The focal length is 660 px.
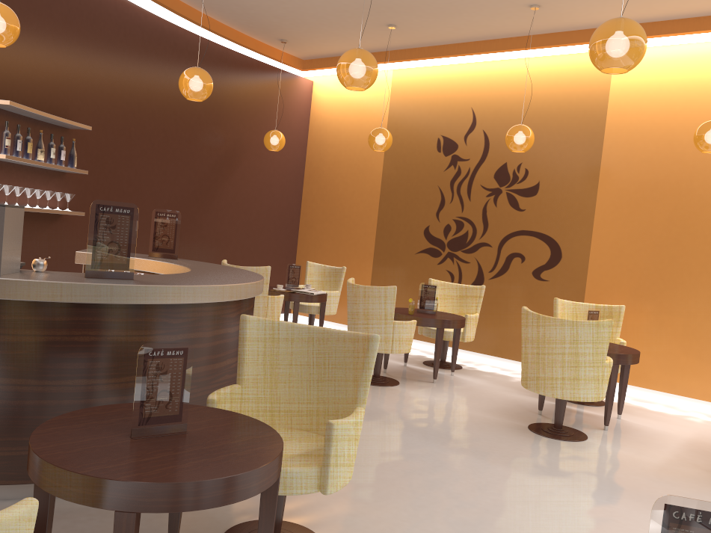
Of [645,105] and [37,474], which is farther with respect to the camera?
[645,105]

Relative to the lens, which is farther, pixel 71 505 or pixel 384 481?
pixel 384 481

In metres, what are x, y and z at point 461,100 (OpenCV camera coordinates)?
(1.41, -2.21, 8.85)

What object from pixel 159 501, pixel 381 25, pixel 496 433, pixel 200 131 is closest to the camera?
pixel 159 501

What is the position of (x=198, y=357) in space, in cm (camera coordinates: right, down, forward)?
(-90, 52, 380)

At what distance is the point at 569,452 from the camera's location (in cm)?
500

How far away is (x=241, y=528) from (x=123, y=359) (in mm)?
1044

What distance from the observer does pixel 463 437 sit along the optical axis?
5.10m

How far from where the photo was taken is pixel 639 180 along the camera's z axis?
7458 millimetres

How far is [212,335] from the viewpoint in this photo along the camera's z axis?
3.89 meters

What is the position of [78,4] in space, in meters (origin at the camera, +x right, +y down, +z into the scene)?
(-2.79, -2.63, 6.65)

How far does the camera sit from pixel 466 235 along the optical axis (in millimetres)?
8761

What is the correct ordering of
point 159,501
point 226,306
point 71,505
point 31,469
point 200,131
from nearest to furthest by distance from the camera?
1. point 159,501
2. point 31,469
3. point 71,505
4. point 226,306
5. point 200,131

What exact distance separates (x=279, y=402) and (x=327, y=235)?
22.9 ft

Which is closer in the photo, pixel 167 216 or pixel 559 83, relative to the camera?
pixel 167 216

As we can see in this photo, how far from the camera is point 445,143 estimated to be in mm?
8978

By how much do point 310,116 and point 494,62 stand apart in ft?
10.4

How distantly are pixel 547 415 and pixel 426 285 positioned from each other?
196 cm

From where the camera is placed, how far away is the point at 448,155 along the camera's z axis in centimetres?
896

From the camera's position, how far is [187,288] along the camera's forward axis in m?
3.60

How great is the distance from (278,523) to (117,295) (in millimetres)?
1364

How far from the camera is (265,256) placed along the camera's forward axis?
33.0ft

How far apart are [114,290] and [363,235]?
6647mm
